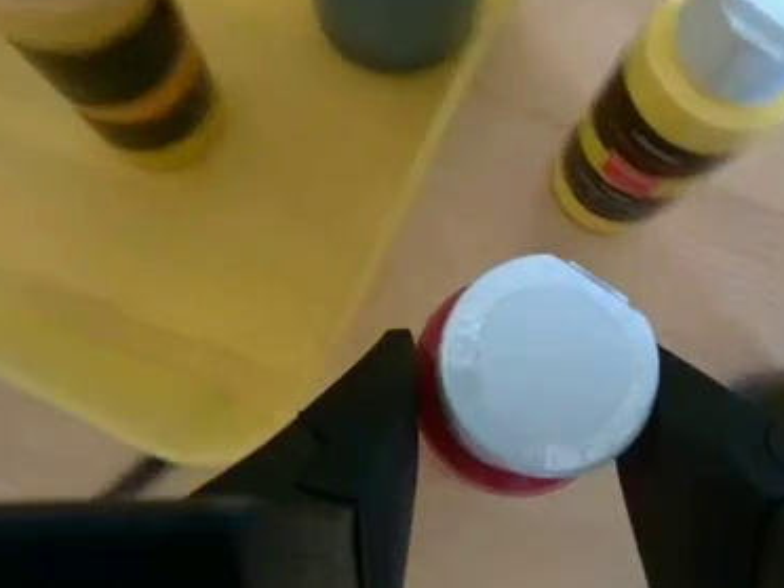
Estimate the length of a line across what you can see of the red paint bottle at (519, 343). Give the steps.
True size ≈ 2.6 cm
Opposite edges: (485, 274), (584, 472)
Size in the image = √((584 − 485)² + (472 − 274)²) = 221 px
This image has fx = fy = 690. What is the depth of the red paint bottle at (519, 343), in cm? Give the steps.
Distance = focal length × true size / size in the image = 690 × 2.6 / 221 = 8.1 cm
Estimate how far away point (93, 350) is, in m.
0.176
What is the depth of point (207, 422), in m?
0.174
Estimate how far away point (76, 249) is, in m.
0.182
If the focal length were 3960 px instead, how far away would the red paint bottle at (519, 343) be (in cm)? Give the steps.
Distance = focal length × true size / size in the image = 3960 × 2.6 / 221 = 46.6 cm
